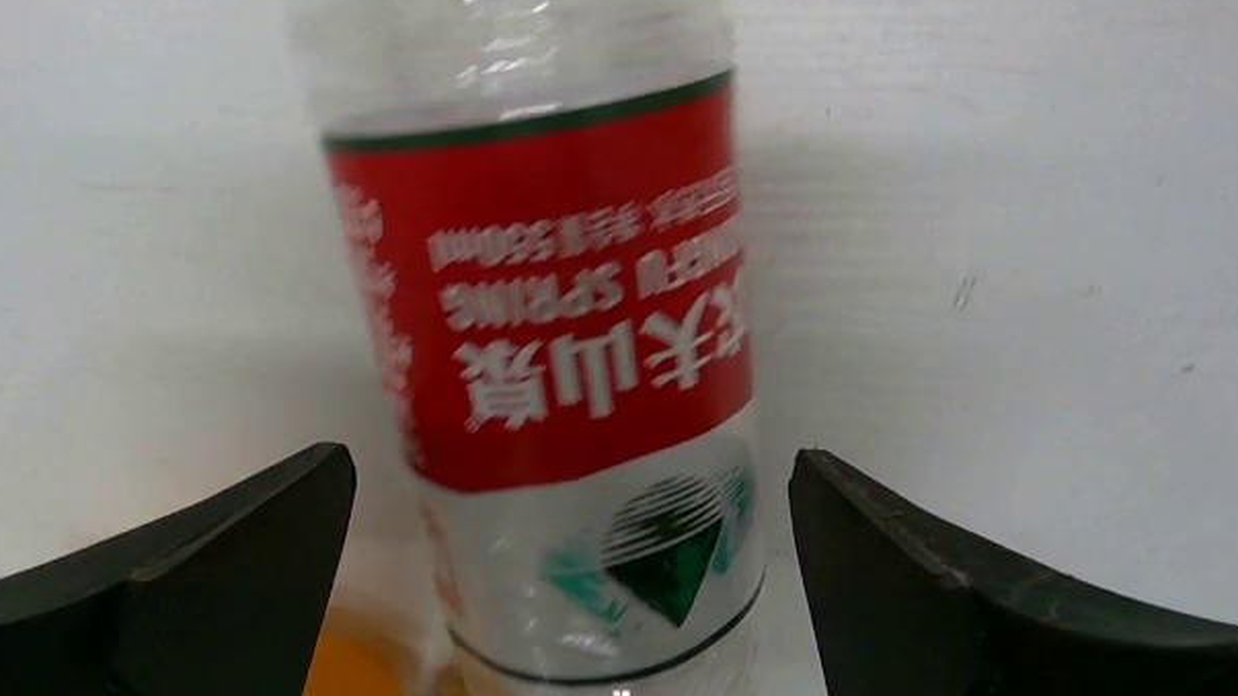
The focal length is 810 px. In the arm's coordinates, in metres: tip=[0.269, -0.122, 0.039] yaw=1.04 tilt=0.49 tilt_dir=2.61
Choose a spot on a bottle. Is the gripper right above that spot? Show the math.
Bottle: at (514, 37)
Spot straight below the gripper: (567, 465)
Offset right in the image ~ -0.009 m
Offset up in the image ~ 0.073 m
Image right, in the arm's axes = (cos(yaw), sin(yaw)) = (cos(1.04), sin(1.04)) = (0.506, 0.862)
Image up, in the arm's axes = (-sin(yaw), cos(yaw)) = (-0.862, 0.506)
Move = offset right * image right + offset up * image up = -0.009 * (0.506, 0.862) + 0.073 * (-0.862, 0.506) = (-0.067, 0.029) m
Goal = tip + move = (0.269, -0.122) + (-0.067, 0.029) = (0.202, -0.093) m
Distance to move = sqrt((-0.067)**2 + 0.029**2) = 0.073 m
Lined up (within 0.02 m)? 0.073 >= 0.02, so no
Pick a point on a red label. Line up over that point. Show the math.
Red label: at (551, 263)
Spot straight below the gripper: (567, 465)
Offset right in the image ~ 0.000 m
Offset up in the image ~ 0.045 m
Image right, in the arm's axes = (cos(yaw), sin(yaw)) = (cos(1.04), sin(1.04)) = (0.506, 0.862)
Image up, in the arm's axes = (-sin(yaw), cos(yaw)) = (-0.862, 0.506)
Move = offset right * image right + offset up * image up = 0.000 * (0.506, 0.862) + 0.045 * (-0.862, 0.506) = (-0.039, 0.023) m
Goal = tip + move = (0.269, -0.122) + (-0.039, 0.023) = (0.230, -0.099) m
Distance to move = sqrt((-0.039)**2 + 0.023**2) = 0.045 m
Lined up to begin with (within 0.02 m)? 0.045 >= 0.02, so no
